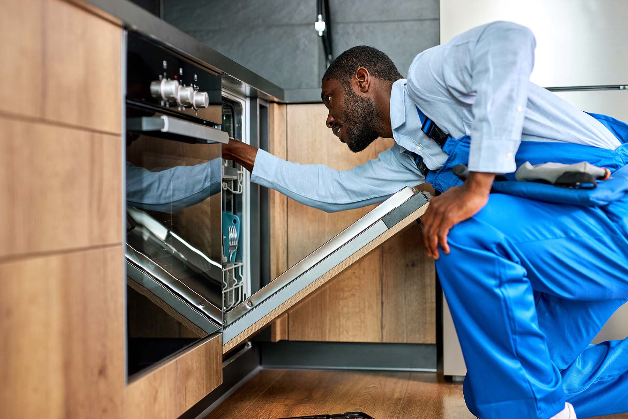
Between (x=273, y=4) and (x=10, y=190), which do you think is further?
(x=273, y=4)

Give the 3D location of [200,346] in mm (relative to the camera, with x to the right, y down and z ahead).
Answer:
(-257, 309, 1229)

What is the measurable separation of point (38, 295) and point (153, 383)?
358 mm

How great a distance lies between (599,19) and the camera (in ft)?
5.81

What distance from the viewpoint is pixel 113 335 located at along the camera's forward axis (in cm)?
93

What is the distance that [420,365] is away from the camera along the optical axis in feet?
6.62

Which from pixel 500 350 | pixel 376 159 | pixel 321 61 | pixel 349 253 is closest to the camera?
pixel 500 350

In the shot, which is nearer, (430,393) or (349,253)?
(349,253)

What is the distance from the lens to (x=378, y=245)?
145 cm

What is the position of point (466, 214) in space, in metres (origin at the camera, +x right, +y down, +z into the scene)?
(0.30, 0.01, 1.07)

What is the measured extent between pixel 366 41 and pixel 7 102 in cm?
186

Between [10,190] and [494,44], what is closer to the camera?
[10,190]

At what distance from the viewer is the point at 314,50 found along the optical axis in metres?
2.37

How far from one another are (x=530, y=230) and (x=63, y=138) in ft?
2.88

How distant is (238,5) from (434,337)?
1657 mm

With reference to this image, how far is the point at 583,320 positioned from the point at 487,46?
0.68 meters

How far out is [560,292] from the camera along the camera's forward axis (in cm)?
117

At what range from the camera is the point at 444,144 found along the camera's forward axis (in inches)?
53.9

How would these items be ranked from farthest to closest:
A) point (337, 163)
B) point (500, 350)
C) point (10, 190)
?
point (337, 163)
point (500, 350)
point (10, 190)

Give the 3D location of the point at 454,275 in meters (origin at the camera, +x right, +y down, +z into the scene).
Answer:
(0.28, 0.13, 1.11)

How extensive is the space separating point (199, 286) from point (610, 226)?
903 mm

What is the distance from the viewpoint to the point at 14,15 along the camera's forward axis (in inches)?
27.9

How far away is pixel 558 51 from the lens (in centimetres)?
178
